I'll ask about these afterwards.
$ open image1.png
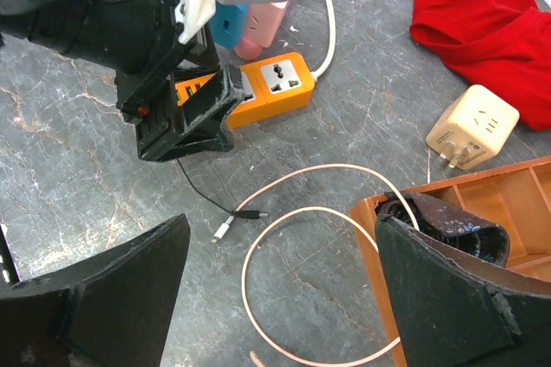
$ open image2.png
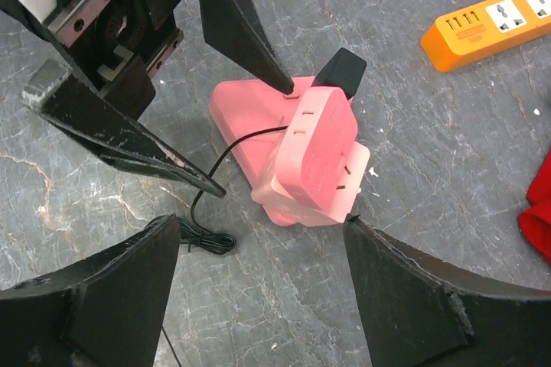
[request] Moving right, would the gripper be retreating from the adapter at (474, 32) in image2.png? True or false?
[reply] False.
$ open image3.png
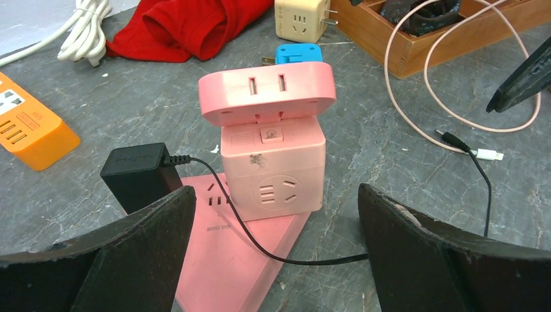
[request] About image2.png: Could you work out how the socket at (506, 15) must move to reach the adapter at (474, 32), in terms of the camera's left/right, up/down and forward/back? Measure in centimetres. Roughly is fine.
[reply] 4 cm to the left, 2 cm down and 1 cm back.
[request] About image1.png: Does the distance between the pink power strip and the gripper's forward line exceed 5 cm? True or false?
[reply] False.
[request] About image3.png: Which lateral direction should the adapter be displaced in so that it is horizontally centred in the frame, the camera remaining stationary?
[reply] Right.
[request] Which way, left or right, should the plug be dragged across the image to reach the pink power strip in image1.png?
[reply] Left.
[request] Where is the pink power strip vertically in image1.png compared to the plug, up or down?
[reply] Up.
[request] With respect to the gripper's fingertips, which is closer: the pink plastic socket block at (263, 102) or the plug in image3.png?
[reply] The pink plastic socket block.
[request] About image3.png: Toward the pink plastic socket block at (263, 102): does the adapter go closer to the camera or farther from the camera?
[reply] Closer.
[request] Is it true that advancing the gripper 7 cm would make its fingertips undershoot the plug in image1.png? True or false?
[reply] True.
